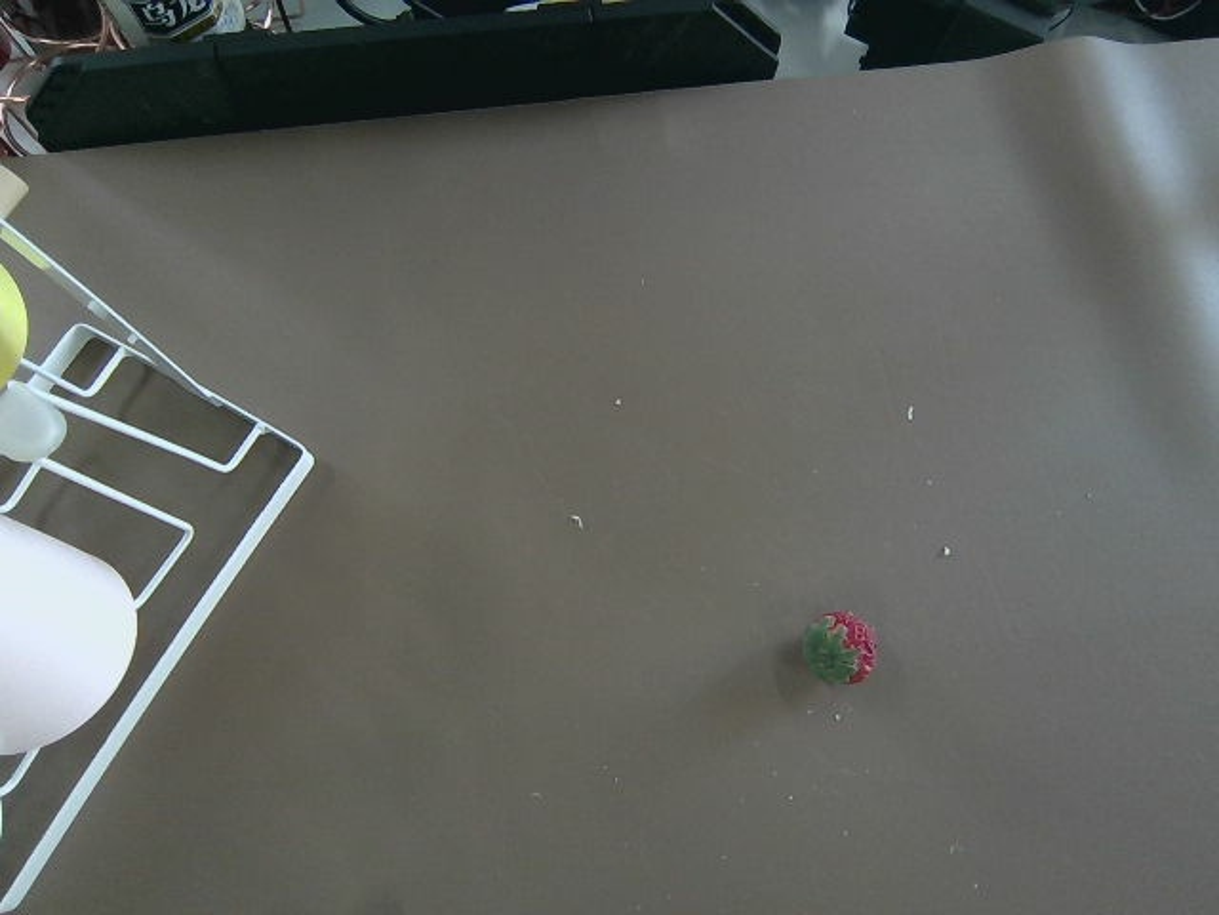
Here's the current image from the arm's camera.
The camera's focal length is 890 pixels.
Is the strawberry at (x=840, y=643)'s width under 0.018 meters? nope
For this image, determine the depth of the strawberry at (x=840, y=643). 0.383 meters
